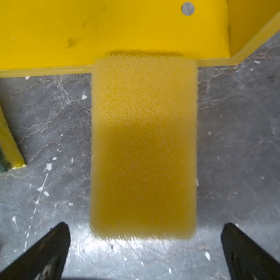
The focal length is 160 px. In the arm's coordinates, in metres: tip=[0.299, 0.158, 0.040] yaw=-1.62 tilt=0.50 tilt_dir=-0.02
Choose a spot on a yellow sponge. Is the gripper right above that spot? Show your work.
Yellow sponge: at (143, 145)
Where the gripper would land: (145, 223)
Gap right in the image ≈ -0.001 m
Gap up in the image ≈ 0.048 m
Image right, in the arm's axes = (cos(yaw), sin(yaw)) = (cos(-1.62), sin(-1.62)) = (-0.049, -0.999)
Image up, in the arm's axes = (-sin(yaw), cos(yaw)) = (0.999, -0.049)
Move = gap right × image right + gap up × image up = -0.001 × (-0.049, -0.999) + 0.048 × (0.999, -0.049) = (0.048, -0.001) m
Goal = tip + move = (0.299, 0.158) + (0.048, -0.001) = (0.347, 0.157) m
Distance to move = √(0.048² + (-0.001)²) = 0.048 m
Lined up (within 0.02 m)? 0.048 ≥ 0.02, so no
